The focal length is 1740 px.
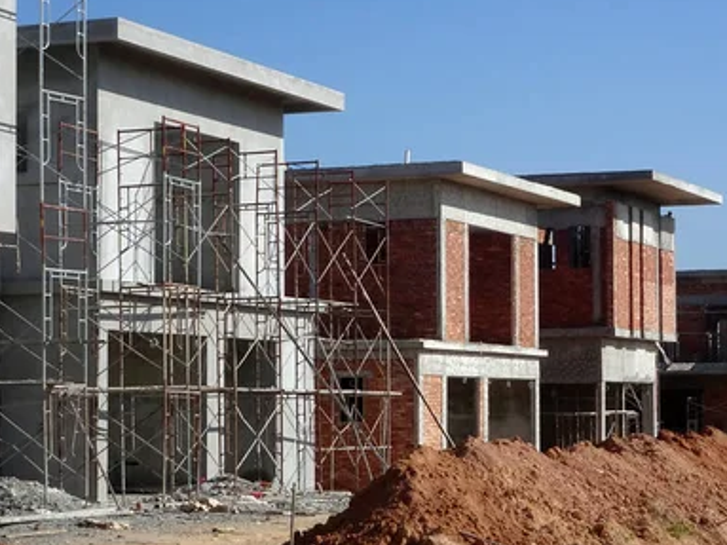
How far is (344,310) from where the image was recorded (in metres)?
35.3

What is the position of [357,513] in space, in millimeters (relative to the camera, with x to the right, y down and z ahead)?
(-63, 2694, 19478)

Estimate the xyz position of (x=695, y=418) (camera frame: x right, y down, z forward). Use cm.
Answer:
(1098, 483, 5742)

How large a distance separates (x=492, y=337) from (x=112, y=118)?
46.4 ft

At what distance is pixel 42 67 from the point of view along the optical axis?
28.4 meters

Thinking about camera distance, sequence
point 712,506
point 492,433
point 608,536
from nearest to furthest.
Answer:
point 608,536 → point 712,506 → point 492,433

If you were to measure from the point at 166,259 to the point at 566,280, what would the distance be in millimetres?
18125

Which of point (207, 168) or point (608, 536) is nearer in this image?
point (608, 536)

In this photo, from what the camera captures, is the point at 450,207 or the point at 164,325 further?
the point at 450,207

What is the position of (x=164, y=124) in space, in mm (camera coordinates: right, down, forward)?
(-3520, -2615, 30632)

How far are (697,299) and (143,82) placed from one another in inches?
1297

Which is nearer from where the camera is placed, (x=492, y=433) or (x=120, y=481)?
(x=120, y=481)

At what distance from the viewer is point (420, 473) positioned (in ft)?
65.3

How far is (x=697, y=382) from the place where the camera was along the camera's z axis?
57.3 m

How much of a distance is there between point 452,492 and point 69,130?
40.6 ft

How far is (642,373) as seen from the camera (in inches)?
1868

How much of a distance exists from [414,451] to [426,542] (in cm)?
267

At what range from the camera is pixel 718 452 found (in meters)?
29.5

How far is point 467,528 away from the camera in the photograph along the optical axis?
19096 millimetres

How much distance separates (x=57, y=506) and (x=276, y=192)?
8.75 m

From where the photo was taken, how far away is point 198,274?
30.5 m

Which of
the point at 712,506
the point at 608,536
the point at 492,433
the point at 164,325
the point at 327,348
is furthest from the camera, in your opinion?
the point at 492,433

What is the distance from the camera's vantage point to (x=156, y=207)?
31.4 metres
